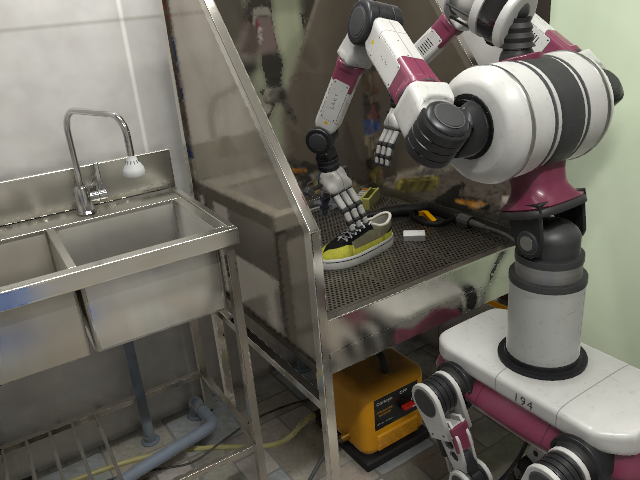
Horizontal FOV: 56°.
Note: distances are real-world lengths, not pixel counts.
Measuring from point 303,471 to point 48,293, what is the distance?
991mm

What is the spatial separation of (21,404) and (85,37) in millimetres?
1129

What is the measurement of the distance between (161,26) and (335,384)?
1.206 meters

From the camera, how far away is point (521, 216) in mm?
1215

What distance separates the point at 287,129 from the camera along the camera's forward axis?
196.6 centimetres

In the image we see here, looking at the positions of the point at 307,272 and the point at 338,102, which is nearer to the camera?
the point at 307,272

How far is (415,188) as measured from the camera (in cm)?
204.8

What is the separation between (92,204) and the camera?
1.704m

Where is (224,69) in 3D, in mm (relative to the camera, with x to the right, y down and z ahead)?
(-229, -410, 1441)

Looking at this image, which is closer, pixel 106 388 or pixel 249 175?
pixel 249 175

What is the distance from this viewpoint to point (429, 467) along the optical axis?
184.8cm

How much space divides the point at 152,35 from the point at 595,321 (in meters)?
1.541

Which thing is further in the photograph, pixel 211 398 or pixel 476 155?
pixel 211 398

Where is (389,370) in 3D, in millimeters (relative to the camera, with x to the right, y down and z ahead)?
(214, 402, 1849)

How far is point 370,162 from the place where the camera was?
7.208 feet

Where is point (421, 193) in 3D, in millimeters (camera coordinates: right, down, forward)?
(343, -157, 2029)

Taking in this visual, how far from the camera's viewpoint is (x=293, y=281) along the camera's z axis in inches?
56.73

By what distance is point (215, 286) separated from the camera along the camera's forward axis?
156.3 centimetres

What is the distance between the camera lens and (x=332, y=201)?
2130mm

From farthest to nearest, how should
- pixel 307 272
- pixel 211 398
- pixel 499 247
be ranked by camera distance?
pixel 211 398, pixel 499 247, pixel 307 272

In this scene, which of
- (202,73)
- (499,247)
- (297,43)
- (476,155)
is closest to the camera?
(476,155)

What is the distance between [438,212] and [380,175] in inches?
13.83

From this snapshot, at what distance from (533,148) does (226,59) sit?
719mm
